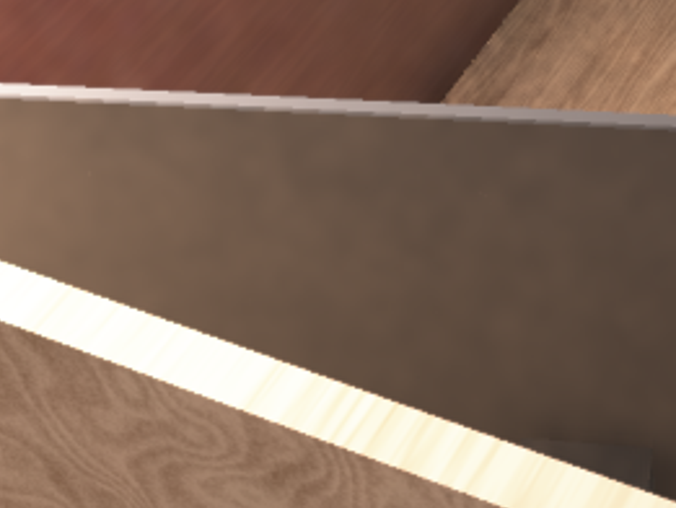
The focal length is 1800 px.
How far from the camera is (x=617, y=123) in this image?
0.62 meters

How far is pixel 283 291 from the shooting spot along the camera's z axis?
0.72 meters

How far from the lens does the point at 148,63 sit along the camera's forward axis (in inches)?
39.89

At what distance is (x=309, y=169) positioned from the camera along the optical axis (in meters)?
0.67

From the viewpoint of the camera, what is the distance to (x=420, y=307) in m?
0.71

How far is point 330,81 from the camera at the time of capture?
120.4cm

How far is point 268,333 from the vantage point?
2.432 feet

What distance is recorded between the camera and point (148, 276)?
0.73 metres

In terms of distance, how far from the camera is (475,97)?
133.9cm

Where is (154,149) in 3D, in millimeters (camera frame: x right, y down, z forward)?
(-68, -39, 678)
